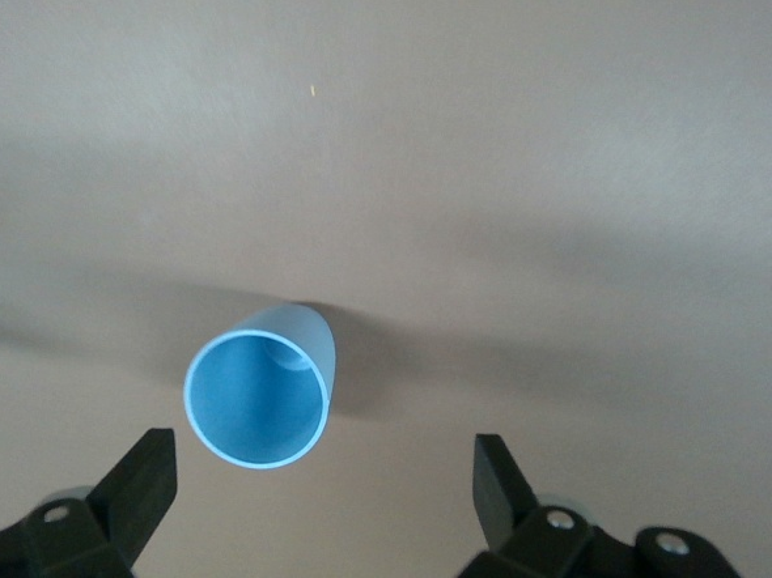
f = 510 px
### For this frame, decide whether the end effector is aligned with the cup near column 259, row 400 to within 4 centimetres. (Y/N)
N.

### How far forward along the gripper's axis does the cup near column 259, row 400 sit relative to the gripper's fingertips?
~165 millimetres.

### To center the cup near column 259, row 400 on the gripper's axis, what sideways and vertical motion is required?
54 millimetres to the left; 38 millimetres down.

